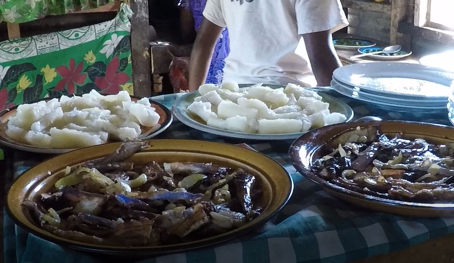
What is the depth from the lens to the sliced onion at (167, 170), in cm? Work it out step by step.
Edges: (166, 162), (170, 176)
Real size across the view ~ 2.5 cm
Size in the image = sqrt((170 - 166)**2 + (176 - 162)**2) = 15 px
Focal length ~ 440 px
Distance = focal length * real size / size in the image = 440 * 2.5 / 15 = 73.3 cm
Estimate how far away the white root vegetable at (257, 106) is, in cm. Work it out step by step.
Edges: (242, 97), (273, 118)
Real size across the view ~ 9.2 cm
Size in the image = sqrt((273 - 242)**2 + (118 - 97)**2) = 37 px
Distance = focal length * real size / size in the image = 440 * 9.2 / 37 = 109.4 cm
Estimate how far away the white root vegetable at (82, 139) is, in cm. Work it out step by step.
Edges: (50, 138), (107, 140)
Real size across the view ~ 11.9 cm
Size in the image = sqrt((107 - 50)**2 + (140 - 138)**2) = 57 px
Distance = focal length * real size / size in the image = 440 * 11.9 / 57 = 91.9 cm
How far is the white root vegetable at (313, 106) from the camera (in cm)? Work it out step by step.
Edges: (298, 98), (328, 109)
Real size across the view ~ 8.1 cm
Size in the image = sqrt((328 - 298)**2 + (109 - 98)**2) = 32 px
Distance = focal length * real size / size in the image = 440 * 8.1 / 32 = 111.4 cm
